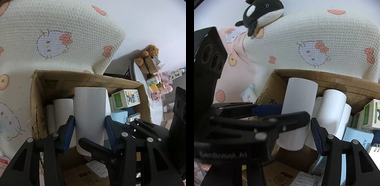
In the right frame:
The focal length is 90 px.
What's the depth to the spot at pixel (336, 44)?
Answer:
19.9 centimetres.
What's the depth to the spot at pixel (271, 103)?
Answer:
17.8 centimetres.
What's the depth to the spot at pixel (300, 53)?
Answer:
28.9 centimetres.
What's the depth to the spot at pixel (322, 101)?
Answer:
14.2 centimetres.
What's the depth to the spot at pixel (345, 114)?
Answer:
13.3 centimetres.
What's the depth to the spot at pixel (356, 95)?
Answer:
12.2 centimetres.
